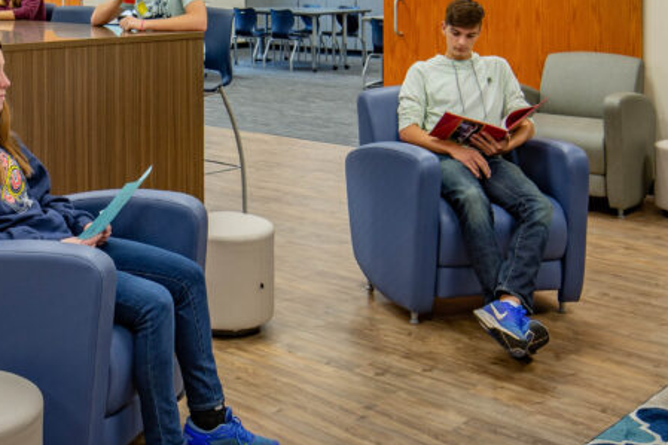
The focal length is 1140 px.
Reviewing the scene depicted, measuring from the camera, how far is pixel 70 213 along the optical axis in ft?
10.1

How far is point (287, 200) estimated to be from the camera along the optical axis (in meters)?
6.71

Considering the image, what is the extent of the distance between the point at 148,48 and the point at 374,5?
11.6 meters

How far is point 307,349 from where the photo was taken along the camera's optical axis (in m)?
4.10

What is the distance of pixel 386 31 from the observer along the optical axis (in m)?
8.12

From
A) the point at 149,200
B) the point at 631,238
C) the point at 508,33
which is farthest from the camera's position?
the point at 508,33

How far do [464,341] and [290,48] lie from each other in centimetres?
1255

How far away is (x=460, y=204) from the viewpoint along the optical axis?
14.0 ft

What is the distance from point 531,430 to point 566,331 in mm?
1043

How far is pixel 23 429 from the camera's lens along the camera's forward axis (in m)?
2.33

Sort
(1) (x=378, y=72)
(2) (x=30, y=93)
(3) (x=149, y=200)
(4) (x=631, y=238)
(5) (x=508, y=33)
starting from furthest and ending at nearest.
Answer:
(1) (x=378, y=72) > (5) (x=508, y=33) > (4) (x=631, y=238) > (2) (x=30, y=93) > (3) (x=149, y=200)

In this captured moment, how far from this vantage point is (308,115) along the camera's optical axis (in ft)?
34.2

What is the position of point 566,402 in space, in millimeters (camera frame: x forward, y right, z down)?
(3716, 716, 562)

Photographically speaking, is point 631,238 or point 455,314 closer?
point 455,314

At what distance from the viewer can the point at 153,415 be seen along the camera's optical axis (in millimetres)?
2818

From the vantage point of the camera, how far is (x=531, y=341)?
13.1ft

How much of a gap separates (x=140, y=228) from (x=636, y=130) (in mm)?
4127

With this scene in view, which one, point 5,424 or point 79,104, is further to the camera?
point 79,104

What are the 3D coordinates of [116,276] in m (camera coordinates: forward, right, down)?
(2.71, -0.52, 0.13)

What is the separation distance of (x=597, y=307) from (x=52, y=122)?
7.55 feet

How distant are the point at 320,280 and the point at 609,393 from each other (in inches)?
61.2

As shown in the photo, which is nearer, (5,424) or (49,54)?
(5,424)

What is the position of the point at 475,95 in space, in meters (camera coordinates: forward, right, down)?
(4.55, 0.54, -0.49)
